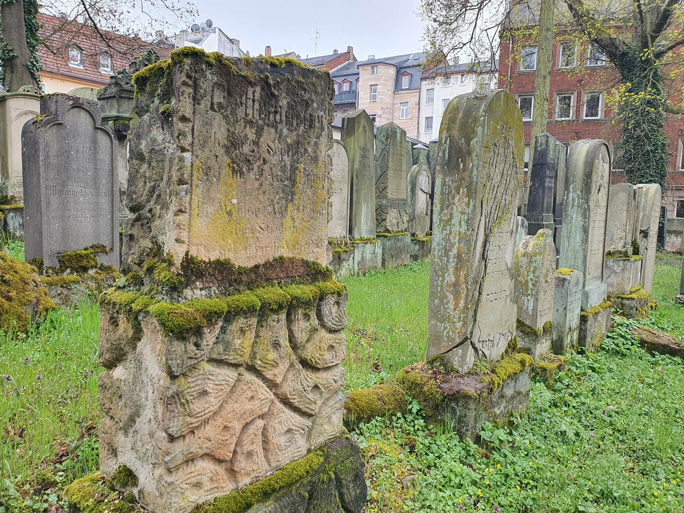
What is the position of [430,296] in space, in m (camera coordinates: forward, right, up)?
(3.80, 0.73, -0.33)

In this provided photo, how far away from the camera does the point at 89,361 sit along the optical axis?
11.2ft

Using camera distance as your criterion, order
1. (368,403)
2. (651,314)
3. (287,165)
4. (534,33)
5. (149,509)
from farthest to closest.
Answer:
(534,33) → (651,314) → (368,403) → (287,165) → (149,509)

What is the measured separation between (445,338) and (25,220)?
4.90 meters

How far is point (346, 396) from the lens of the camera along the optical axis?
11.2ft

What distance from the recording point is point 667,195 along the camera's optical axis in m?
23.2

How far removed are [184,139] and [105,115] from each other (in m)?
9.45

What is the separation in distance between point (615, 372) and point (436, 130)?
39114 millimetres

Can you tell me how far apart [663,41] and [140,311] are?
71.8 ft

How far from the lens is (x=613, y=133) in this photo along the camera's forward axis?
20.9 m

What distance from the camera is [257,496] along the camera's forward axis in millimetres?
1996

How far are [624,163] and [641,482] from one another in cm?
1916

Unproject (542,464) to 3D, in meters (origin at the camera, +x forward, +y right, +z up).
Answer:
(3.28, 1.42, -1.47)

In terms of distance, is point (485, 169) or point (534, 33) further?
point (534, 33)

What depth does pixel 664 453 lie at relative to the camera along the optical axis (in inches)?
142

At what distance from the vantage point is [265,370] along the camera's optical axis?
80.9 inches

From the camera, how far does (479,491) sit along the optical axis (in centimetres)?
294

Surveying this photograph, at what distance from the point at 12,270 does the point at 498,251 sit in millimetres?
4474

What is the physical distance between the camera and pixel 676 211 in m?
21.7

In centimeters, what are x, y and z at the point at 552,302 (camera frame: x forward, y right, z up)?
(520, 236, -51)

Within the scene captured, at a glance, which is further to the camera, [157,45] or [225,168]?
[157,45]

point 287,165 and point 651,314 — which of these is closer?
point 287,165

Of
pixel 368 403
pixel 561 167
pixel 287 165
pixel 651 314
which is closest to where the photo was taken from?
pixel 287 165
